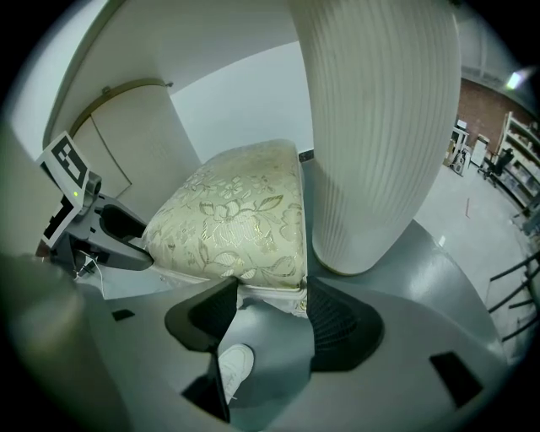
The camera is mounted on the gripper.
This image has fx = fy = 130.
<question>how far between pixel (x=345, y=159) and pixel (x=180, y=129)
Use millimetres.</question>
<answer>approx. 509 millimetres</answer>
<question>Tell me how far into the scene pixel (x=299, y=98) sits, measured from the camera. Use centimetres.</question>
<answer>approx. 76.4 centimetres</answer>
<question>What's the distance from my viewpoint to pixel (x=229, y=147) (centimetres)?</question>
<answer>approx. 86.0 centimetres</answer>
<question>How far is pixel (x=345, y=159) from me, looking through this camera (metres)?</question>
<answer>approx. 0.173 metres</answer>
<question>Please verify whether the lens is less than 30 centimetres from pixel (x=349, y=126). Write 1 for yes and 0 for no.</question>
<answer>1</answer>
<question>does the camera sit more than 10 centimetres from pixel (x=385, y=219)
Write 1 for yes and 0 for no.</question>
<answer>1</answer>
